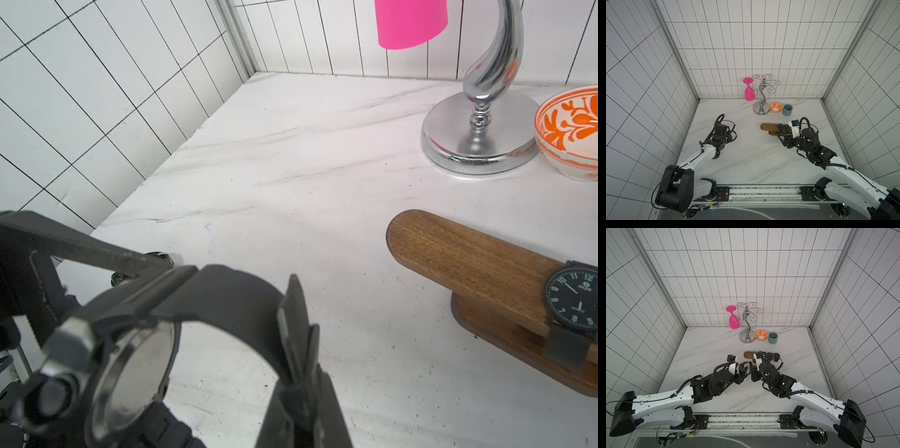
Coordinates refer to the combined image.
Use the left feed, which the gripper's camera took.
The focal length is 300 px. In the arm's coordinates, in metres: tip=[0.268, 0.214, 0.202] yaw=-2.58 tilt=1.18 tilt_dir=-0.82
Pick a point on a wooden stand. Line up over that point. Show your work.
Wooden stand: at (467, 253)
Spot straight below the gripper: (304, 391)
Offset right in the image ≈ 0.077 m
Offset up in the image ≈ 0.107 m
Image right, in the arm's axes = (cos(yaw), sin(yaw)) = (cos(-2.58), sin(-2.58)) = (-0.846, -0.533)
Image up, in the arm's axes = (-sin(yaw), cos(yaw)) = (0.533, -0.846)
Move = offset right × image right + offset up × image up = 0.077 × (-0.846, -0.533) + 0.107 × (0.533, -0.846) = (-0.008, -0.132) m
Target = tip + move = (0.268, 0.214) + (-0.008, -0.132) = (0.260, 0.082) m
Length of the move = √((-0.008)² + (-0.132)²) = 0.132 m
Lined up to begin with (within 0.02 m)? 0.132 ≥ 0.02, so no
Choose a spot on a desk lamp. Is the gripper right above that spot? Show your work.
Desk lamp: at (480, 136)
Spot straight below the gripper: (304, 391)
Offset right in the image ≈ 0.137 m
Offset up in the image ≈ 0.262 m
Image right, in the arm's axes = (cos(yaw), sin(yaw)) = (cos(-2.58), sin(-2.58)) = (-0.846, -0.533)
Image up, in the arm's axes = (-sin(yaw), cos(yaw)) = (0.533, -0.846)
Move = offset right × image right + offset up × image up = 0.137 × (-0.846, -0.533) + 0.262 × (0.533, -0.846) = (0.024, -0.295) m
Target = tip + move = (0.268, 0.214) + (0.024, -0.295) = (0.292, -0.081) m
Length of the move = √(0.024² + (-0.295)²) = 0.296 m
Lined up (within 0.02 m)? 0.296 ≥ 0.02, so no
